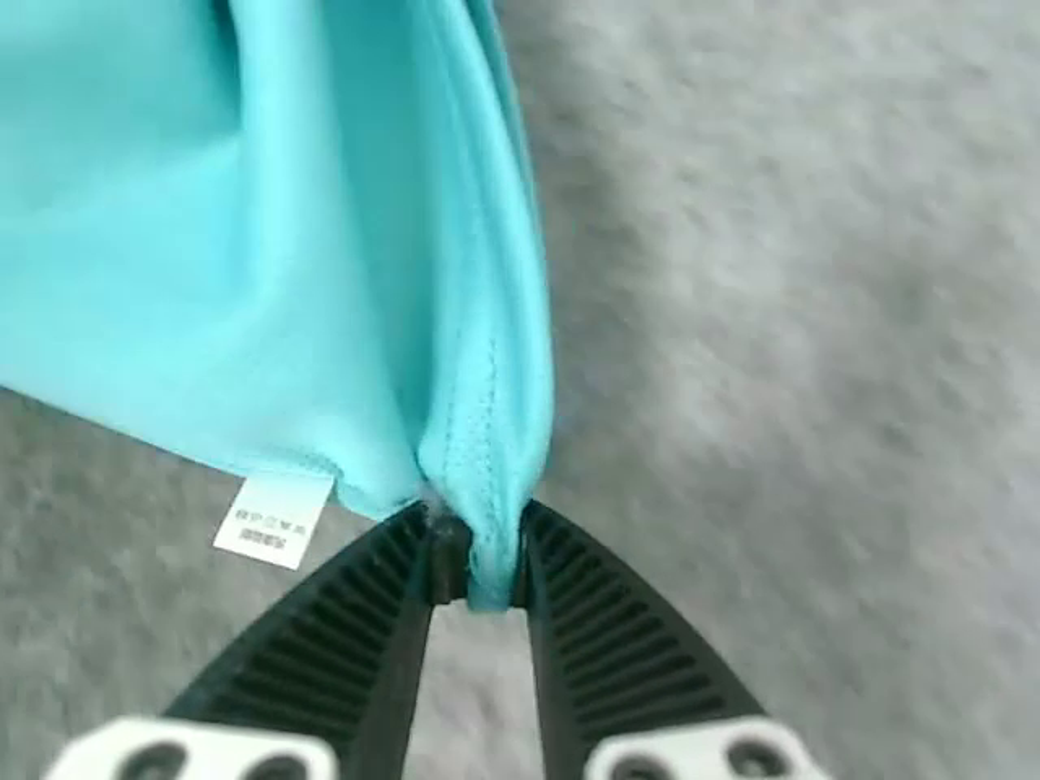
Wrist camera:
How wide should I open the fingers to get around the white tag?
Roughly 1.8 centimeters
